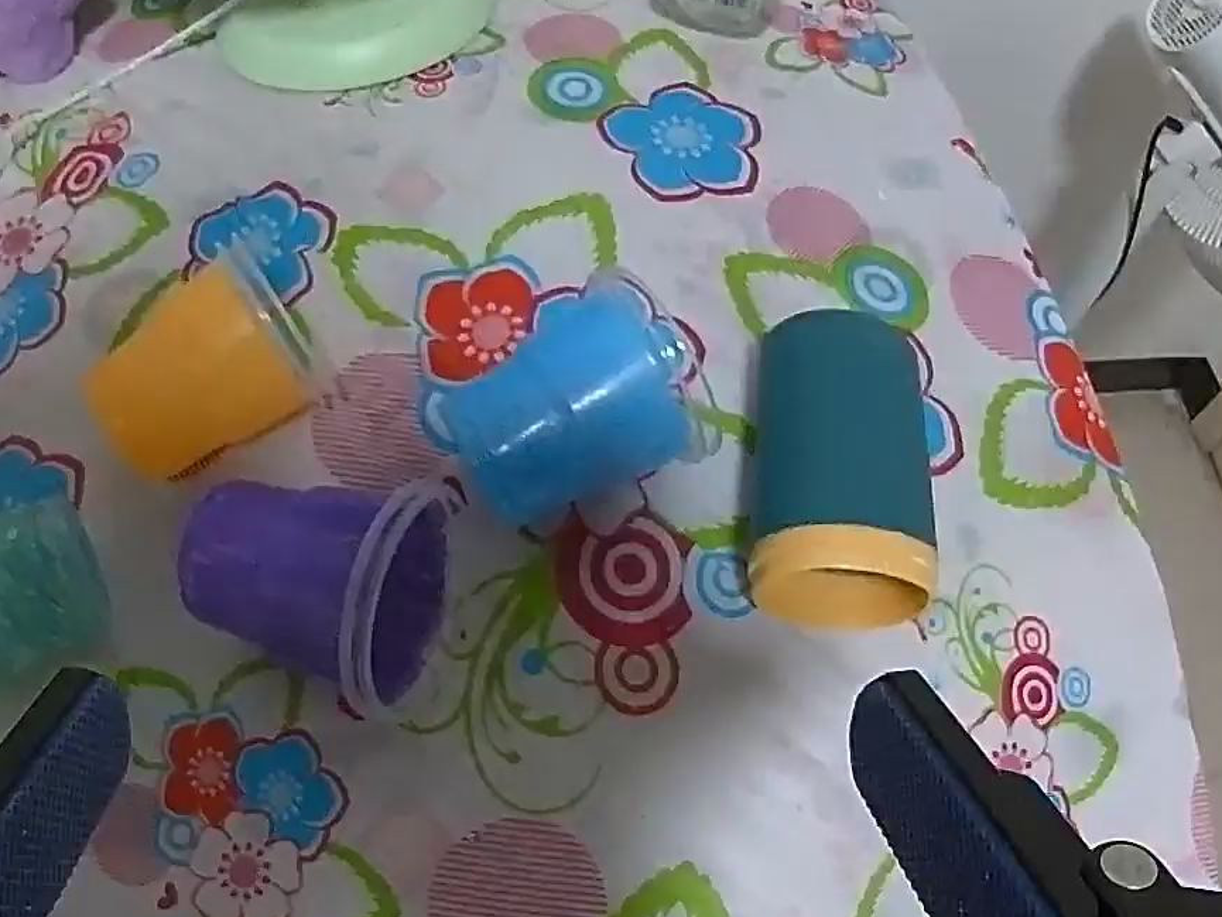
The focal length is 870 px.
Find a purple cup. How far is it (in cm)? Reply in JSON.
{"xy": [334, 582], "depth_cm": 24.6}
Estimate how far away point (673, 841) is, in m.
0.265
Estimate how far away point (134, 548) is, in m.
0.331
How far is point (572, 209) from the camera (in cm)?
40.9
